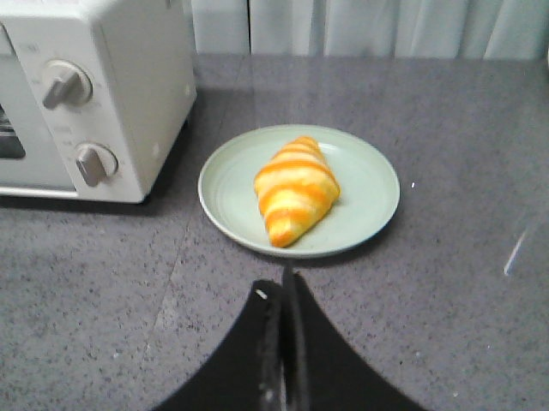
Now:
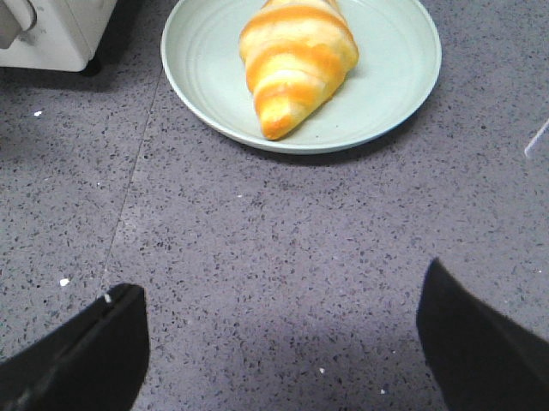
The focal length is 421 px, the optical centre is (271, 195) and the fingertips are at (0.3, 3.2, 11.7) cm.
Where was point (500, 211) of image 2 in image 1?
[455, 301]
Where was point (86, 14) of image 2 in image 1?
[148, 165]
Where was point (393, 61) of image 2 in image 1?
[366, 194]
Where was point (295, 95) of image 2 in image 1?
[294, 217]
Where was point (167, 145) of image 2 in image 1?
[198, 253]
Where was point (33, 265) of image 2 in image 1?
[92, 343]
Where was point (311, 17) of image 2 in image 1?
[305, 166]
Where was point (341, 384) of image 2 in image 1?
out of view
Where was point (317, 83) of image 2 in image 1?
[310, 209]
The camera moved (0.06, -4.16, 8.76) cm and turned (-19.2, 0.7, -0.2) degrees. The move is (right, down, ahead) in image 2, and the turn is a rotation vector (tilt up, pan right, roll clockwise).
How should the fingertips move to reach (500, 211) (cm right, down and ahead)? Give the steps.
Match in image 1: (455, 301)
Lens distortion: small
Without the rotation = (455, 301) rotated by (19.2, -0.7, 0.2) degrees = (444, 158)
Disparity in x = 444 - 500 = -56 px
Pixels from centre = 444 - 271 = 173 px
Depth = (focal length · move right - pixels from centre · move ahead) / disparity = (421 · 0.06 - 173 · 8.76) / (-56) = (25.26 - 1515.48) / (-56) = -1490.22 / (-56) = 26.6 cm
Right of the camera ≈ 14.3 cm
Down from the camera ≈ 1.0 cm
Offset = (right, down, depth) - fingertips = (14.3, 1.0, 26.6) - (0.3, 3.2, 11.7) = (14.0, -2.2, 14.9) cm
Between the fingers? no
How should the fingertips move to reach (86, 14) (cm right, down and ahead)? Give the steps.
Match in image 1: (148, 165)
Lens distortion: small
Without the rotation = (148, 165) rotated by (19.2, -0.7, 0.2) degrees = (132, 13)
Disparity in x = 132 - 86 = 46 px
Pixels from centre = 132 - 271 = -139 px
Depth = (focal length · move right - pixels from centre · move ahead) / disparity = (421 · 0.06 - (-139) · 8.76) / 46 = (25.26 - (-1217.64)) / 46 = 1242.9 / 46 = 27.0 cm
Right of the camera ≈ -11.7 cm
Down from the camera ≈ -11.4 cm
Offset = (right, down, depth) - fingertips = (-11.7, -11.4, 27.0) - (0.3, 3.2, 11.7) = (-12.0, -14.6, 15.3) cm
Between the fingers? no
